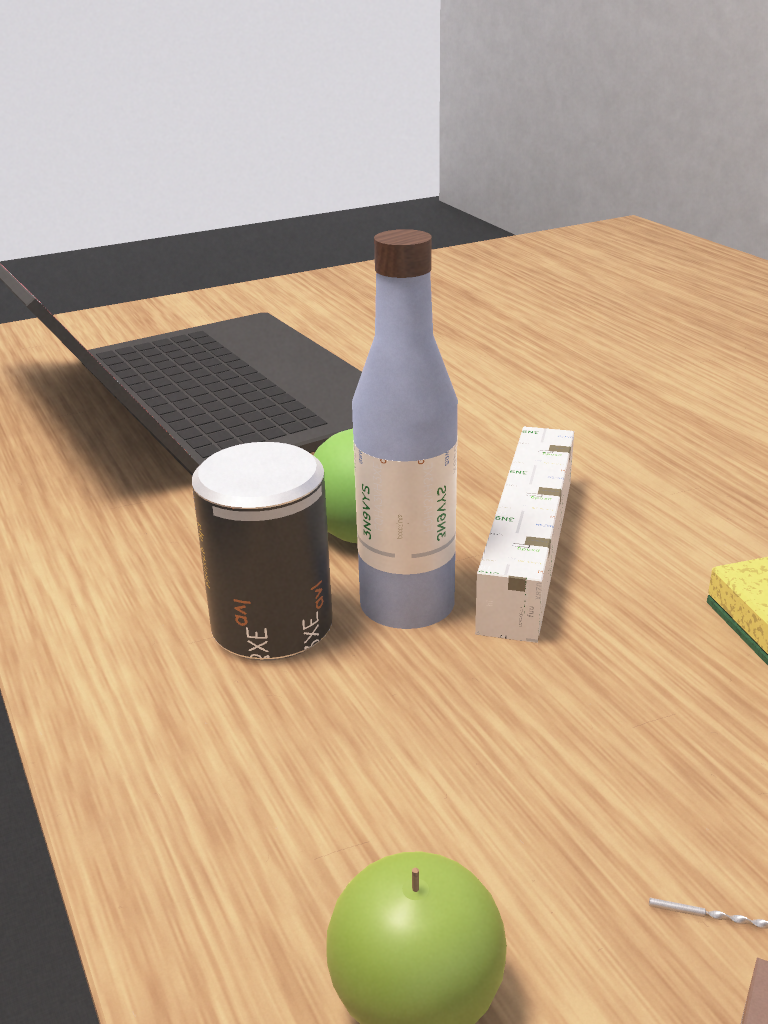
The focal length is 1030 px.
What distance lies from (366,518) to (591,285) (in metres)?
0.688

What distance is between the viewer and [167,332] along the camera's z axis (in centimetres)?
108.2

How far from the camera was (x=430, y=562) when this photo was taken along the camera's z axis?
0.607 metres

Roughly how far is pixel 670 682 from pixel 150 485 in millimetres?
418

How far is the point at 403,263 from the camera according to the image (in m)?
0.529

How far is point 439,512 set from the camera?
594 millimetres

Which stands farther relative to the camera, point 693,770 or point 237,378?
point 237,378

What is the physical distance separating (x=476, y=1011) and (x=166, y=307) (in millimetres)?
920

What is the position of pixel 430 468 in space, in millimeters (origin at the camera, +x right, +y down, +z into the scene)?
(26, -24, 576)

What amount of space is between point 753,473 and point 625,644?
0.251 m

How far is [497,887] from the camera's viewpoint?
0.461 metres

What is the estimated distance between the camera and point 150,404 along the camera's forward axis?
2.927 feet

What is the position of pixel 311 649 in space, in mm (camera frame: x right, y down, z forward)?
(-43, 82, 613)

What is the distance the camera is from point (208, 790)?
51.6 centimetres

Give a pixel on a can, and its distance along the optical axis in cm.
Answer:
(264, 549), 56.1 cm

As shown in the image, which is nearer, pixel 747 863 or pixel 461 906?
pixel 461 906

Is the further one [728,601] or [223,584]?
[728,601]

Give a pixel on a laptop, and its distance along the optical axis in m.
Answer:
(219, 382), 0.931 m

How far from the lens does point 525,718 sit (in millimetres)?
557
